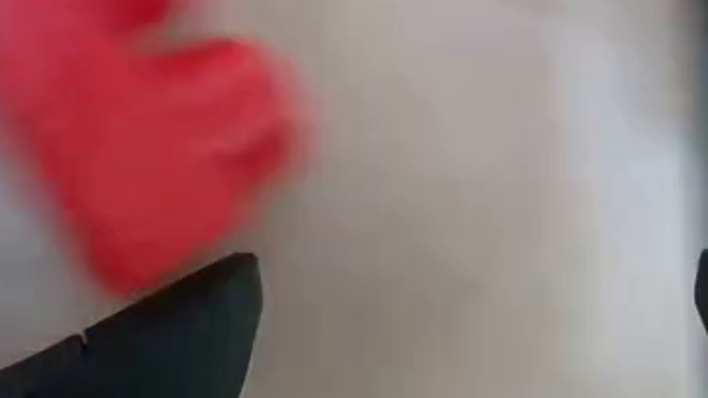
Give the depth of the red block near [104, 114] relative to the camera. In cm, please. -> Roughly 9.6 cm
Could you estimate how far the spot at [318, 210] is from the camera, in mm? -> Roughly 134 mm
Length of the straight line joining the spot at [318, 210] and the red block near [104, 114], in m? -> Roughly 0.050 m
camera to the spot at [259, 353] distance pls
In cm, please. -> Roughly 12.7 cm
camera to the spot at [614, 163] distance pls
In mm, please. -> Roughly 161 mm
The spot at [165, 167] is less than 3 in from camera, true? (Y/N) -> N
